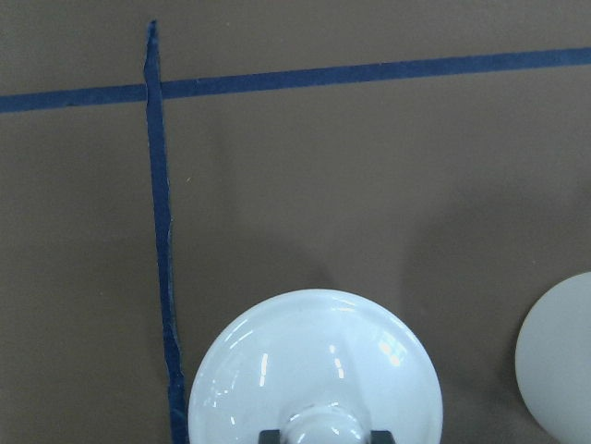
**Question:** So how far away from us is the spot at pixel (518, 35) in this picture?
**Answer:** 24.2 centimetres

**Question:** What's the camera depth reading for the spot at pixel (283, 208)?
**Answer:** 24.1 centimetres

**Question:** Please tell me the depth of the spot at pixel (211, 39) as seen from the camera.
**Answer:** 24.3 centimetres

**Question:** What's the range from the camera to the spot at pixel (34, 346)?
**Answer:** 24.1 centimetres

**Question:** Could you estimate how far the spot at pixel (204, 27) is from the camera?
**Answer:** 24.3 centimetres

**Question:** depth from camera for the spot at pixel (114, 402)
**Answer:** 24.1 centimetres

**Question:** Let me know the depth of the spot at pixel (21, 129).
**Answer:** 24.3 centimetres

